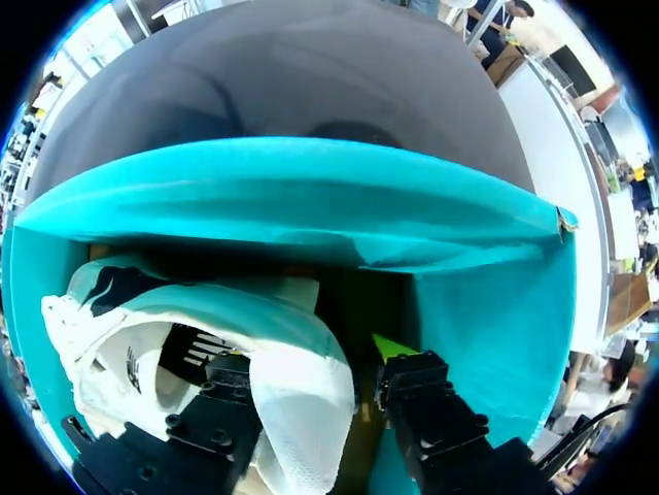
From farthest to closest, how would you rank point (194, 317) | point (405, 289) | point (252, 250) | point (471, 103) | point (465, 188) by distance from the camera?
point (471, 103) > point (405, 289) > point (252, 250) > point (194, 317) > point (465, 188)

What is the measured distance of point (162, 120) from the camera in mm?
174

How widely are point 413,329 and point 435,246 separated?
9.2 cm

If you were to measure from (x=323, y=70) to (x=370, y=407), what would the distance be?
13.97 inches

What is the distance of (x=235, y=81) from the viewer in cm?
18.5

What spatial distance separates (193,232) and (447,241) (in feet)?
0.299

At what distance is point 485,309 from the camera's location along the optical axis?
7.1 cm

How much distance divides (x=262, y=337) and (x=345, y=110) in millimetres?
213

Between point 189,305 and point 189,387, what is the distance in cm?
8.2

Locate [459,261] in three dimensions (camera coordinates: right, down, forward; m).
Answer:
(0.058, 0.004, 0.083)

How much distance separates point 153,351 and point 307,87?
262 mm

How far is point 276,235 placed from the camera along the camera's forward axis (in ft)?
0.236

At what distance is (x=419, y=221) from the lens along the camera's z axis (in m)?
0.051

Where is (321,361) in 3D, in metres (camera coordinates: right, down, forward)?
(-0.002, 0.035, 0.064)

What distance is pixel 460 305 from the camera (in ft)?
0.295

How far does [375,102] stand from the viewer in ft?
0.624

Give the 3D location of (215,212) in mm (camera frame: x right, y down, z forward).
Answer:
(-32, -11, 55)

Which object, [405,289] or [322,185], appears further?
[405,289]

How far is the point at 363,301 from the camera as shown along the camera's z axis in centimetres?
15.9

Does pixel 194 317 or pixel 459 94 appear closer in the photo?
pixel 194 317

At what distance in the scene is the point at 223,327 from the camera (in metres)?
0.062

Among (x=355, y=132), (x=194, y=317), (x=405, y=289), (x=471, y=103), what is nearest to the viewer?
(x=194, y=317)

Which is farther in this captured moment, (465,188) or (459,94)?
(459,94)
